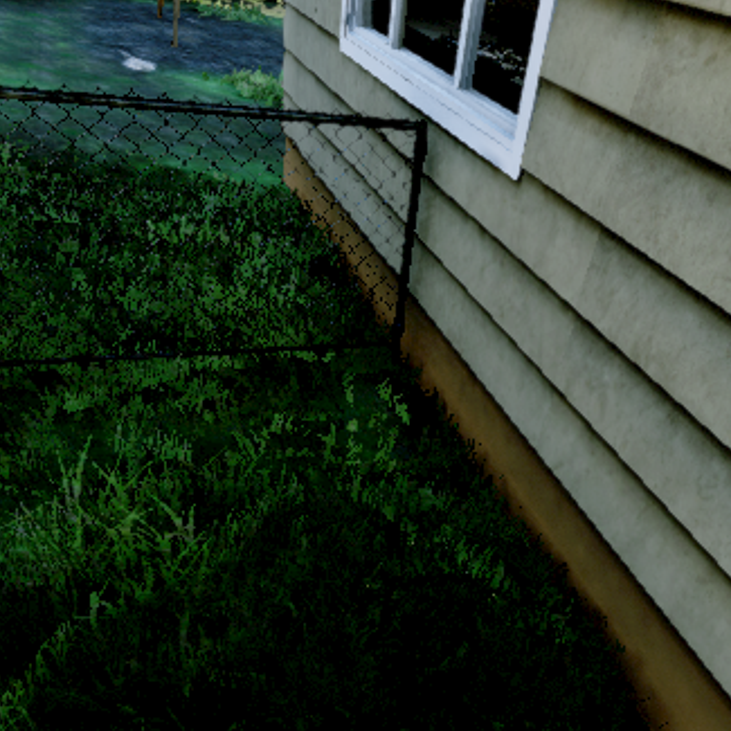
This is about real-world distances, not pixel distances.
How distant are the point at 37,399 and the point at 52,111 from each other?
3.84 meters

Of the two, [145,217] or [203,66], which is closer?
[145,217]

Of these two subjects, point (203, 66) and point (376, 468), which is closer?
point (376, 468)

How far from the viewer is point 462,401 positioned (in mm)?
2856

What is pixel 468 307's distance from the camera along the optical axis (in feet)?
8.90

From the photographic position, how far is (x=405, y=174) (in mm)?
3230

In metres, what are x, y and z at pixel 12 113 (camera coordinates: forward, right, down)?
(5.79, -2.40, -1.68)

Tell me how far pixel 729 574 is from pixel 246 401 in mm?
1986

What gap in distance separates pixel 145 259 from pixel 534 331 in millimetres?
2318

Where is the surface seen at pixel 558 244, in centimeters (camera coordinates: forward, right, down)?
(211, 57, -34)

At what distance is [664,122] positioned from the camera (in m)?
1.65

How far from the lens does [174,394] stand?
9.80 ft

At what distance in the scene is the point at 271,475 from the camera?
8.66 ft

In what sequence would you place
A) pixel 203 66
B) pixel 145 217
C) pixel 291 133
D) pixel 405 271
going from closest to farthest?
pixel 405 271
pixel 145 217
pixel 291 133
pixel 203 66

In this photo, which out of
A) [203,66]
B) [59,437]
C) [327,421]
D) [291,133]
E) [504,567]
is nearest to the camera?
[504,567]

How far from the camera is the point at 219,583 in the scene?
1.96 metres

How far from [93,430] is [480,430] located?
1421 millimetres

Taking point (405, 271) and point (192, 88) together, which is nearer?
point (405, 271)

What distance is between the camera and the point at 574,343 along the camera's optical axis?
205 cm

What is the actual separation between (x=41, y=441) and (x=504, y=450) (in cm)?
164

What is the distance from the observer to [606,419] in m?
1.90

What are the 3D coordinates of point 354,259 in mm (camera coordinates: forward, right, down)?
(4087, -29, -536)

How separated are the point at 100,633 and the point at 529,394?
55.7 inches
